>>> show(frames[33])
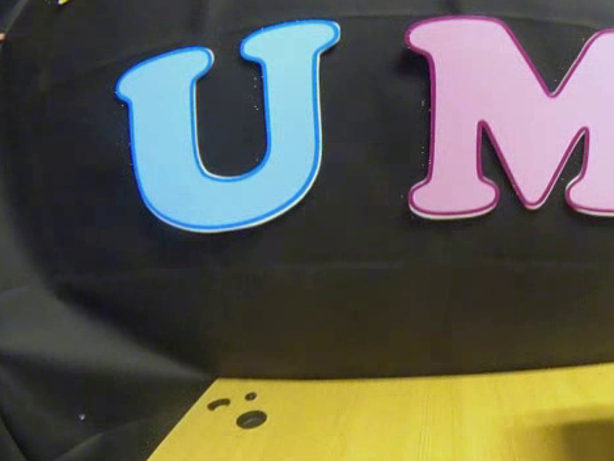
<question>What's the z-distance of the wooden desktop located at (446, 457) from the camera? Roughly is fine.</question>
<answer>about 0.44 metres</answer>
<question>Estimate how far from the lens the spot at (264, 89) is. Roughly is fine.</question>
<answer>about 0.55 metres</answer>
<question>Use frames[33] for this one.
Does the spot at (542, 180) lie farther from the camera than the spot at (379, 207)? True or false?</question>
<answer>false</answer>
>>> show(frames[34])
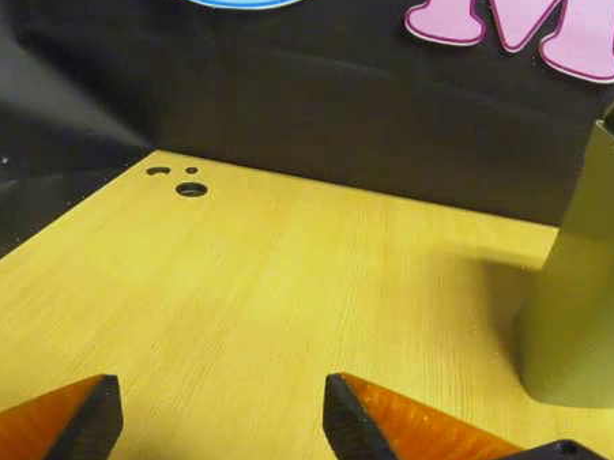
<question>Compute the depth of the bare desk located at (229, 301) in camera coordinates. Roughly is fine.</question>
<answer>about 0.50 metres</answer>
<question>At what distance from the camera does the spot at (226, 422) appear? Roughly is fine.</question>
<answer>about 0.35 metres</answer>
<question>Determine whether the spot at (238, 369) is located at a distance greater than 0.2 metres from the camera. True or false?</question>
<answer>true</answer>
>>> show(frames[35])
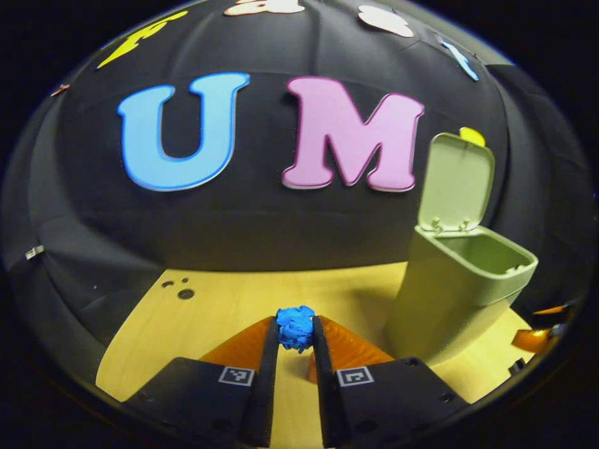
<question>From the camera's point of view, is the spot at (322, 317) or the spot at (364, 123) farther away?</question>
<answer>the spot at (364, 123)</answer>
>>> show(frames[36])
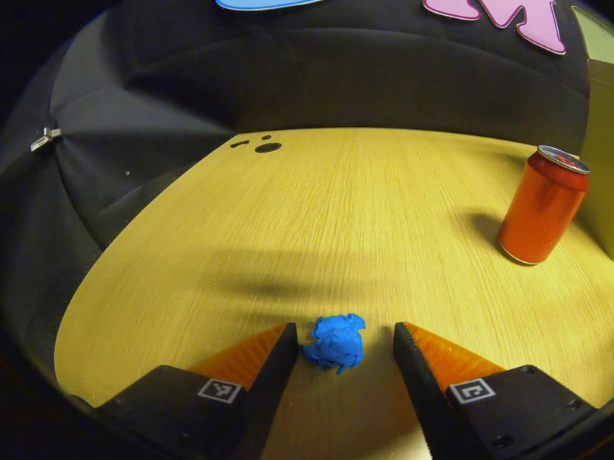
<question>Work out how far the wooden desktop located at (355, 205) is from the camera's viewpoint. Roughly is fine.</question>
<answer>about 0.28 metres</answer>
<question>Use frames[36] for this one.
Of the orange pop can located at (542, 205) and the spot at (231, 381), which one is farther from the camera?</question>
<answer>the orange pop can located at (542, 205)</answer>
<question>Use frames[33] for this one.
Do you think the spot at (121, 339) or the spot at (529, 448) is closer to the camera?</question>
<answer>the spot at (529, 448)</answer>
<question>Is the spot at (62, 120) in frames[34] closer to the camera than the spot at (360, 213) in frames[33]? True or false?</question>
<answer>false</answer>
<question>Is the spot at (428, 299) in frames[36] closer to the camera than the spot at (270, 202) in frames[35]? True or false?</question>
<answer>true</answer>
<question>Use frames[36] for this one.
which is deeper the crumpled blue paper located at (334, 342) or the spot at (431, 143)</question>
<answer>the spot at (431, 143)</answer>
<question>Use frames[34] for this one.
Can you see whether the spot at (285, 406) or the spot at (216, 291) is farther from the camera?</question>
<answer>the spot at (216, 291)</answer>
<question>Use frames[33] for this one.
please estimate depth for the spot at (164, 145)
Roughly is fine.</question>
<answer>about 0.60 metres</answer>
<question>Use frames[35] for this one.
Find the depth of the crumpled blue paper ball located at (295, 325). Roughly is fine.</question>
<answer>about 0.12 metres</answer>
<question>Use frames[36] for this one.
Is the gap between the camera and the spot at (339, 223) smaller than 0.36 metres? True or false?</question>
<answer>true</answer>
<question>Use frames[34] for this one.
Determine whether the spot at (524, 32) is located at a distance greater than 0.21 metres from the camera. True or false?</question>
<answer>true</answer>
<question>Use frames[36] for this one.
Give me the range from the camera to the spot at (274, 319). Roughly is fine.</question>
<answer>about 0.17 metres</answer>
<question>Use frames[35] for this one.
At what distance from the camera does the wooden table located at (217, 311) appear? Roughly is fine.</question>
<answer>about 0.44 metres</answer>
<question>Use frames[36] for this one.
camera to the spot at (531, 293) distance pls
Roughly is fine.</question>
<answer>about 0.14 metres</answer>
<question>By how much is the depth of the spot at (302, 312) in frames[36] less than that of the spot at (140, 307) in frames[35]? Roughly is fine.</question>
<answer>0.22 metres</answer>
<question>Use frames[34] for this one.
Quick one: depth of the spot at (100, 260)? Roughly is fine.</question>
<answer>about 0.52 metres</answer>
